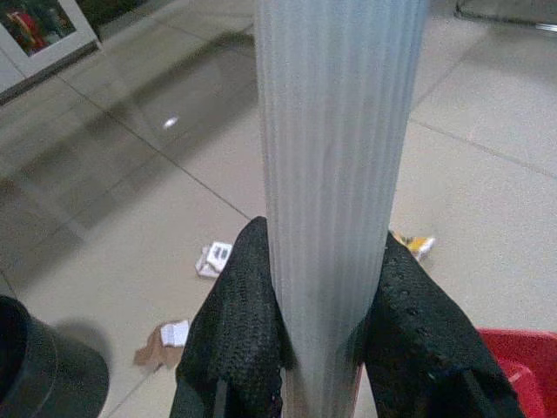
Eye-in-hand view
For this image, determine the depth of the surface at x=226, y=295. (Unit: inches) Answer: 2.5 inches
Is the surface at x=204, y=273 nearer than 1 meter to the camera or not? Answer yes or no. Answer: yes
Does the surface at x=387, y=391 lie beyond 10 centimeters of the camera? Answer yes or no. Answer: no
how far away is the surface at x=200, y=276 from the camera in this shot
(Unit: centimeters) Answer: 83.9 centimeters
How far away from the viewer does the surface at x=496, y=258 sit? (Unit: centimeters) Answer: 74.7 centimeters
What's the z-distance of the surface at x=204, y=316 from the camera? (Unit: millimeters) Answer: 63 millimeters
